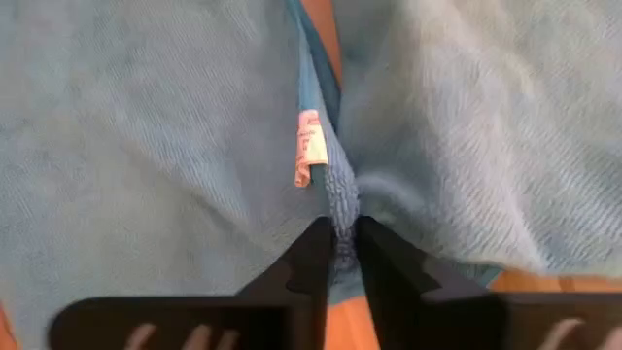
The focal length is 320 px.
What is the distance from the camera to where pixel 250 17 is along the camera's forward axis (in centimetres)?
14.3

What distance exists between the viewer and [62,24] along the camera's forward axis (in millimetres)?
154

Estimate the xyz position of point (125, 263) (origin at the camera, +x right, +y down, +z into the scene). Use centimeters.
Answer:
(-9.1, 4.2, 15.0)

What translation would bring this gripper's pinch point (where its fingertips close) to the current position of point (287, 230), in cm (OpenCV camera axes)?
(-2.3, 0.6, 3.0)

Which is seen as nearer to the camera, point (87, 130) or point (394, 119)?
point (394, 119)

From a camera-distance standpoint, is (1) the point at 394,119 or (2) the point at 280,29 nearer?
(1) the point at 394,119

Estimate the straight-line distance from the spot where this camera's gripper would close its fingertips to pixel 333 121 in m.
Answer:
0.043

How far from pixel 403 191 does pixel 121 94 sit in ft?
0.465

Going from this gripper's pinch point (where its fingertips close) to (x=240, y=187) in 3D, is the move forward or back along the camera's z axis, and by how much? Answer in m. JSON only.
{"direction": "forward", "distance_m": 0.035}

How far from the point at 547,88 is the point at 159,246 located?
18.1 centimetres

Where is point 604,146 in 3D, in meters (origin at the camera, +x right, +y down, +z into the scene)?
(0.105, -0.011, 0.114)

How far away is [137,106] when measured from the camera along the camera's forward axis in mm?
152

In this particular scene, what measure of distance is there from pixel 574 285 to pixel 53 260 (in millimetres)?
234

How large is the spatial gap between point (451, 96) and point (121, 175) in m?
0.149

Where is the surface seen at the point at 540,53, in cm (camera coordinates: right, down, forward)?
(9.2, -5.0, 12.7)

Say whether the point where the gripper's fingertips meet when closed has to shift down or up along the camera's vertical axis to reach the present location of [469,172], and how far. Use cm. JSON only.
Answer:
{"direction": "up", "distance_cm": 2.0}

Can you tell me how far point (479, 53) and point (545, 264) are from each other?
75mm

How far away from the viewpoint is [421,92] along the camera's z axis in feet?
0.304

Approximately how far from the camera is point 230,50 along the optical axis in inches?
5.73

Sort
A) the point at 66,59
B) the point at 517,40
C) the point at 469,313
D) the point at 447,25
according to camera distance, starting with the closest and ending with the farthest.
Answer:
the point at 469,313
the point at 447,25
the point at 517,40
the point at 66,59

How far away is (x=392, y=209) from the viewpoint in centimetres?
10.1

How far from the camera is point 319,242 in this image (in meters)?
0.083

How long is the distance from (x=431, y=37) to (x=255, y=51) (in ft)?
0.264

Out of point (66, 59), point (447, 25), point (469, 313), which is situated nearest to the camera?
point (469, 313)

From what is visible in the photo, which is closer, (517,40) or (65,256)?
(517,40)

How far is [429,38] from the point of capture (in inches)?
3.77

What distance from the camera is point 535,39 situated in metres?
0.127
